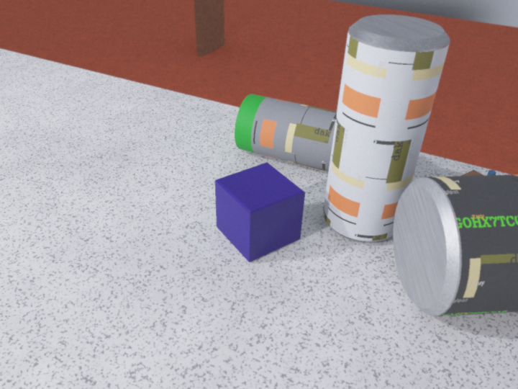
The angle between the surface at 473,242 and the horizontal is 46 degrees.
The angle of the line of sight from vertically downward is 54 degrees.
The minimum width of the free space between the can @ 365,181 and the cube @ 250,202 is 0.023m.
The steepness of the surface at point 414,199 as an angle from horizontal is 90 degrees.
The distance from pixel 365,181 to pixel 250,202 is 0.070m.
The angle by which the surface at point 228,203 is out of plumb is 0 degrees.
